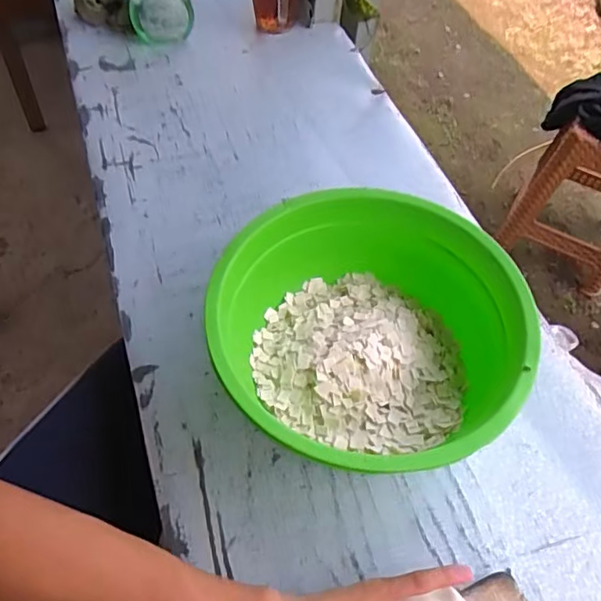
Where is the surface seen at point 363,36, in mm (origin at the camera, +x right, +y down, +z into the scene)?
(110, -461, 999)

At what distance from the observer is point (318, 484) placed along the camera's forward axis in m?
0.489

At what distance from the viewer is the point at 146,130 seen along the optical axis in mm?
742

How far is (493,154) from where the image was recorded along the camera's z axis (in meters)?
2.348

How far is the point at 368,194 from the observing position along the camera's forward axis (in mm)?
533

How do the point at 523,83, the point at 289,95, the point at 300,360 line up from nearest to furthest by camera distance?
the point at 300,360 < the point at 289,95 < the point at 523,83

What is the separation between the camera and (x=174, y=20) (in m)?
0.837

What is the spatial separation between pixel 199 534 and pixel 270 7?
76.3 centimetres

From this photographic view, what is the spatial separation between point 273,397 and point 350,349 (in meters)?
0.079

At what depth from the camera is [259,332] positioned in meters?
0.547

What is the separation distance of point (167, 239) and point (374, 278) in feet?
0.756

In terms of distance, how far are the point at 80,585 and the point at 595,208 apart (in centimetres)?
213.3

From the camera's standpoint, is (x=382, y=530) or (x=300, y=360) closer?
(x=382, y=530)

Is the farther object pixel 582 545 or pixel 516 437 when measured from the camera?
pixel 516 437

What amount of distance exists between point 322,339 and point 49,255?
4.320ft

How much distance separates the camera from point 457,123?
2414 millimetres

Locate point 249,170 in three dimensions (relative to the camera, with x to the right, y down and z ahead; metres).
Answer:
(-0.063, -0.159, 0.706)

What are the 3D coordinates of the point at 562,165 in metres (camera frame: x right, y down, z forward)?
(0.724, -0.374, 1.582)

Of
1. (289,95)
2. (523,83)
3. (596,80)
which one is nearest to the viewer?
(289,95)

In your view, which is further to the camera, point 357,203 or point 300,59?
point 300,59

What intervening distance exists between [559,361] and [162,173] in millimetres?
498

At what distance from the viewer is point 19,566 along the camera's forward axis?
34.6cm

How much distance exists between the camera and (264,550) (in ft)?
1.496
